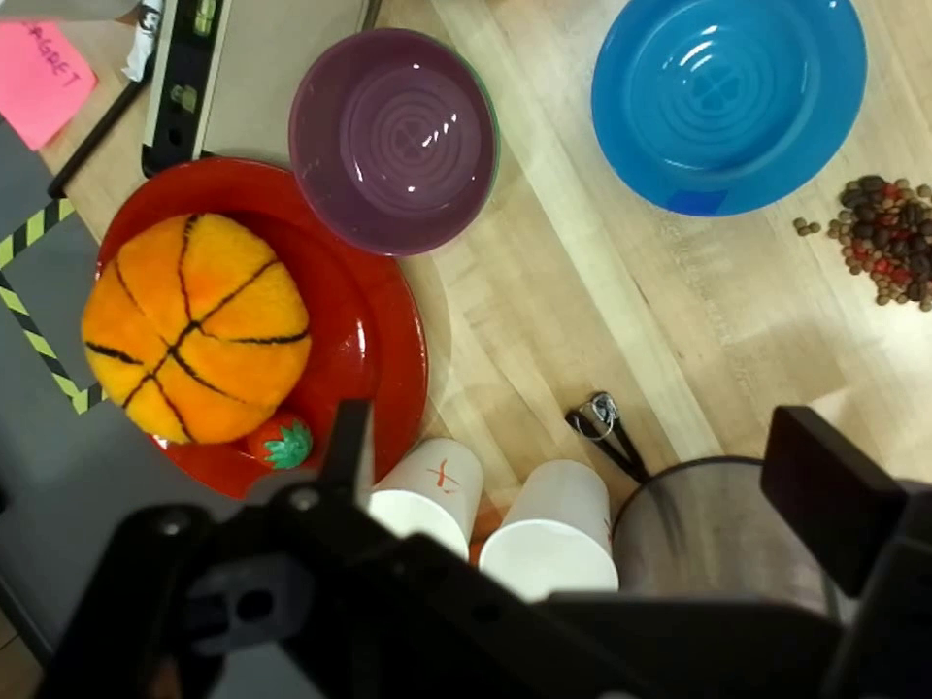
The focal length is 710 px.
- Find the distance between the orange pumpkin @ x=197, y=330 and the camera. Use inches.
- ~16.3 in.
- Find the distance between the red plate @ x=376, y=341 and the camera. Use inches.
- ~19.2 in.
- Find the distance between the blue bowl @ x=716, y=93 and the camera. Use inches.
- ~14.8 in.
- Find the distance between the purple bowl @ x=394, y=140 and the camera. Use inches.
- ~16.9 in.
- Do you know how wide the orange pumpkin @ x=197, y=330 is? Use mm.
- ~136 mm.
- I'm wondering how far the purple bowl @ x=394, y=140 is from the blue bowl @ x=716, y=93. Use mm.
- ~182 mm.
